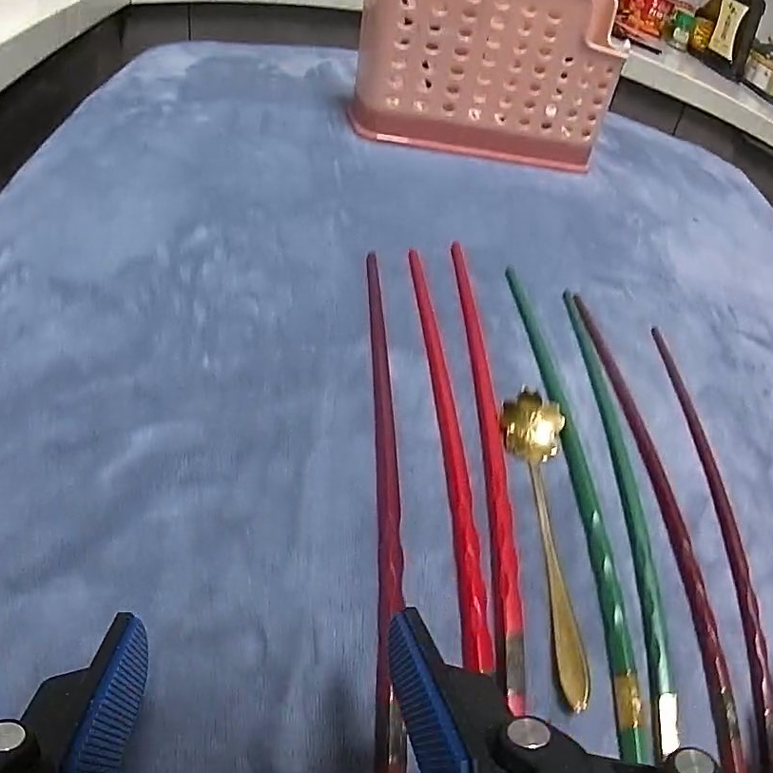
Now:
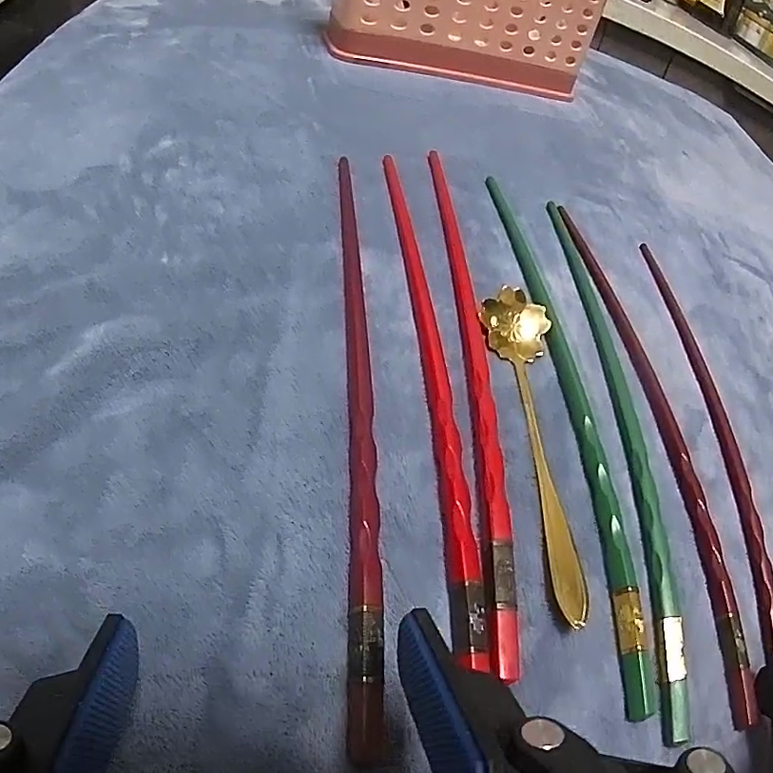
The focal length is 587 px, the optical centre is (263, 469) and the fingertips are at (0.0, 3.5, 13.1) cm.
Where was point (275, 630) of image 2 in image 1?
[311, 716]
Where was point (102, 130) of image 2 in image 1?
[138, 217]
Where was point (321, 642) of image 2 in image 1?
[351, 727]
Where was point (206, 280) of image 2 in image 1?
[245, 384]
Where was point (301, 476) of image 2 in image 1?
[335, 576]
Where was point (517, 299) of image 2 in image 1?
[534, 400]
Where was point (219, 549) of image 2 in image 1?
[261, 642]
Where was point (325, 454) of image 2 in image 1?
[356, 556]
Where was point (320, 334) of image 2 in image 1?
[351, 439]
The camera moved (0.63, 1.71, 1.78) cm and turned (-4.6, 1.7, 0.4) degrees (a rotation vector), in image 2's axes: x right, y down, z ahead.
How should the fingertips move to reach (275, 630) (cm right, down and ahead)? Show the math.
Match in image 1: (311, 716)
Lens distortion: too large to triangulate
Depth ~ 14.6 cm
Right of the camera = (x - centre x) * depth / focal length = (275 - 263) * 14.6 / 587 = 0.3 cm
Down from the camera = (y - centre y) * depth / focal length = (630 - 469) * 14.6 / 587 = 4.0 cm
From the fingertips = (right, down, depth) - fingertips = (0.3, 4.0, 14.6) - (0.0, 3.5, 13.1) = (0.3, 0.5, 1.5) cm
Between the fingers? maybe
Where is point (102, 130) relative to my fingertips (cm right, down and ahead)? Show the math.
Match in image 1: (138, 217)
Lens distortion: too large to triangulate
Depth ~ 25.5 cm
Right of the camera ~ -8.3 cm
Down from the camera ~ -17.3 cm
From the fingertips = (right, down, depth) - fingertips = (-8.3, -17.3, 25.5) - (0.0, 3.5, 13.1) = (-8.3, -20.8, 12.4) cm
Between the fingers? no
